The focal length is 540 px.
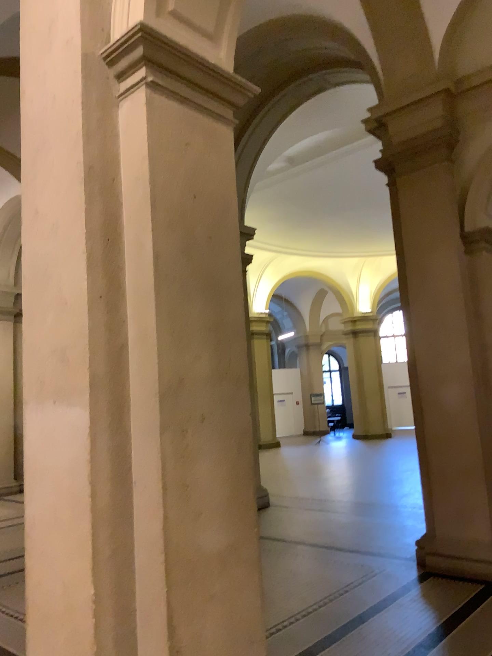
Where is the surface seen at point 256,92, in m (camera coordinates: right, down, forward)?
(0.06, -1.13, 2.69)

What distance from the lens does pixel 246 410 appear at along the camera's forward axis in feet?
7.87

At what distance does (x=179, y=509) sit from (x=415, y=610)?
2.93 meters

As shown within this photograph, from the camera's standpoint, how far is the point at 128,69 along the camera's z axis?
2.30 m

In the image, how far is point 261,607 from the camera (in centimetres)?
233

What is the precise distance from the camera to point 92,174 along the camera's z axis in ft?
7.33

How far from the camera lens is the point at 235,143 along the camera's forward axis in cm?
267

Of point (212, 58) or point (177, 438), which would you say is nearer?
point (177, 438)

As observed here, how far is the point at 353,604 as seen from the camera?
424 cm

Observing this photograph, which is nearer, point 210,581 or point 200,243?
point 210,581

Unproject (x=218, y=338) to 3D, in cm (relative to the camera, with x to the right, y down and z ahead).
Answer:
(-12, 8, 236)

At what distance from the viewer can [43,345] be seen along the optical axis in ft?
7.55

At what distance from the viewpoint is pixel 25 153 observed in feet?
7.99

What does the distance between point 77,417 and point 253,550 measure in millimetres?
948

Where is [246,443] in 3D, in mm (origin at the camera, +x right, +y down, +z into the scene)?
(5, 537, 2389)

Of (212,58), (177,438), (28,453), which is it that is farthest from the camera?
(212,58)

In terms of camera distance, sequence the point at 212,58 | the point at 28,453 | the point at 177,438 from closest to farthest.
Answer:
1. the point at 177,438
2. the point at 28,453
3. the point at 212,58

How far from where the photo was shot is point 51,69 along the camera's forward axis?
8.03 ft

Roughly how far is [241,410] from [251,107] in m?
1.48

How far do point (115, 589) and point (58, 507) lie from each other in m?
0.39

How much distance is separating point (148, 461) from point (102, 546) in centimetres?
34

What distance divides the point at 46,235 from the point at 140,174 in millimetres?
496
